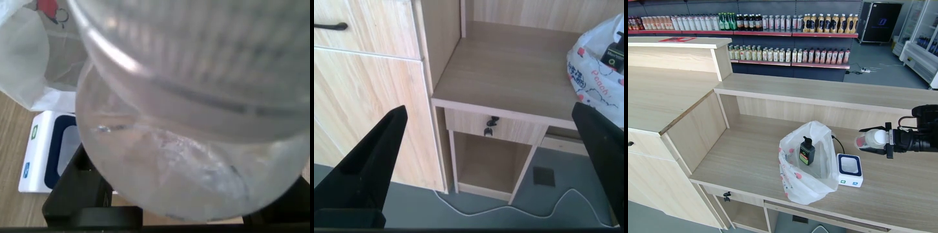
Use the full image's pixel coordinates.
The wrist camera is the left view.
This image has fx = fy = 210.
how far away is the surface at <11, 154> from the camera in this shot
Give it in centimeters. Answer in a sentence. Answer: I'd say 23.8 centimetres.
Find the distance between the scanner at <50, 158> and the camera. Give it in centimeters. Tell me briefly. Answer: Maybe 25.3 centimetres.
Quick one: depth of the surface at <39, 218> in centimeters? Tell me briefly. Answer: Maybe 24.1 centimetres.
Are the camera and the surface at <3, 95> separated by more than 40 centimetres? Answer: no
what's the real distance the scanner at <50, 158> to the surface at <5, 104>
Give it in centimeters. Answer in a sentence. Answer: It comes to 8.4 centimetres.
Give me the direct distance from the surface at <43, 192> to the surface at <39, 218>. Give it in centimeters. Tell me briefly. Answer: 3.2 centimetres
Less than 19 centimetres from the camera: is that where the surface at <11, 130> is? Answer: no
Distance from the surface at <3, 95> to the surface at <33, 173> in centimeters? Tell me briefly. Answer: 10.1 centimetres
